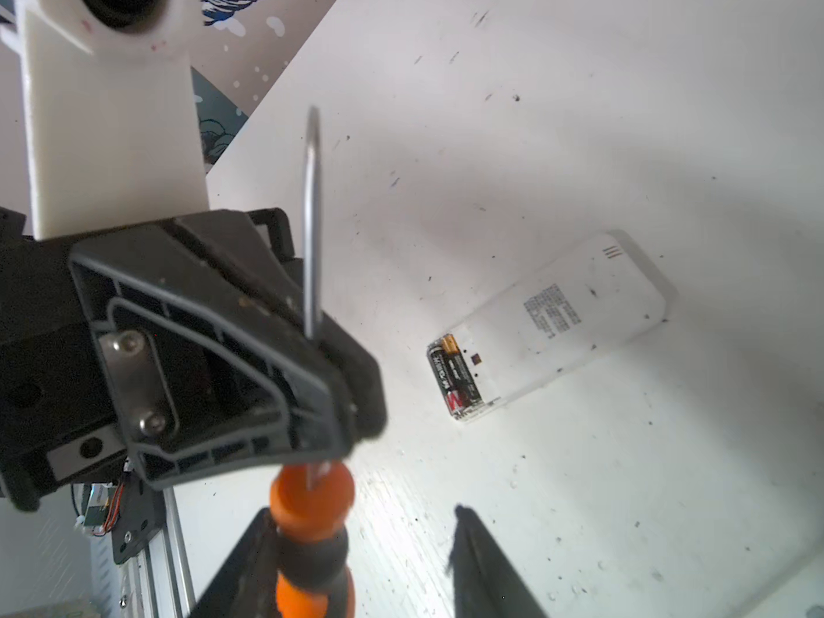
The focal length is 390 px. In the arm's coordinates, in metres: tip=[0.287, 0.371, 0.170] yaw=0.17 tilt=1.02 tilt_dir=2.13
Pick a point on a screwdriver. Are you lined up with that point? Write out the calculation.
Screwdriver: pixel (310, 501)
Where the gripper would land if it went straight down: (363, 527)
Gap right in the picture: about -0.005 m
Gap up in the picture: about 0.005 m
Picture right, in the arm's axes = (cos(yaw), sin(yaw)) = (cos(0.17), sin(0.17)) = (0.986, 0.169)
Picture up, in the arm's axes = (-sin(yaw), cos(yaw)) = (-0.169, 0.986)
Move = gap right * picture right + gap up * picture up = -0.005 * (0.986, 0.169) + 0.005 * (-0.169, 0.986) = (-0.006, 0.004) m
Target = tip + move = (0.287, 0.371) + (-0.006, 0.004) = (0.281, 0.375) m
Distance to move = sqrt((-0.006)^2 + 0.004^2) = 0.007 m
Lined up (within 0.02 m)? 0.007 < 0.02, so yes
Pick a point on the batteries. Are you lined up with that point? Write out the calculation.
Batteries: pixel (454, 376)
Where the gripper would land if it went straight down: (363, 527)
Gap right in the picture: about -0.022 m (measured in the arm's xy plane; from this camera angle, the point appears right of the landing spot)
Gap up in the picture: about 0.070 m
Picture right, in the arm's axes = (cos(yaw), sin(yaw)) = (cos(0.17), sin(0.17)) = (0.986, 0.169)
Picture up, in the arm's axes = (-sin(yaw), cos(yaw)) = (-0.169, 0.986)
Move = gap right * picture right + gap up * picture up = -0.022 * (0.986, 0.169) + 0.070 * (-0.169, 0.986) = (-0.034, 0.065) m
Target = tip + move = (0.287, 0.371) + (-0.034, 0.065) = (0.253, 0.436) m
Distance to move = sqrt((-0.034)^2 + 0.065^2) = 0.073 m
Lined up (within 0.02 m)? 0.073 >= 0.02, so no
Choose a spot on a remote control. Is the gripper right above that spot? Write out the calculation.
Remote control: pixel (554, 324)
Where the gripper would land if it went straight down: (363, 527)
Gap right in the picture: about 0.040 m
Gap up in the picture: about 0.086 m
Picture right, in the arm's axes = (cos(yaw), sin(yaw)) = (cos(0.17), sin(0.17)) = (0.986, 0.169)
Picture up, in the arm's axes = (-sin(yaw), cos(yaw)) = (-0.169, 0.986)
Move = gap right * picture right + gap up * picture up = 0.040 * (0.986, 0.169) + 0.086 * (-0.169, 0.986) = (0.025, 0.092) m
Target = tip + move = (0.287, 0.371) + (0.025, 0.092) = (0.312, 0.463) m
Distance to move = sqrt(0.025^2 + 0.092^2) = 0.095 m
Lined up (within 0.02 m)? 0.095 >= 0.02, so no
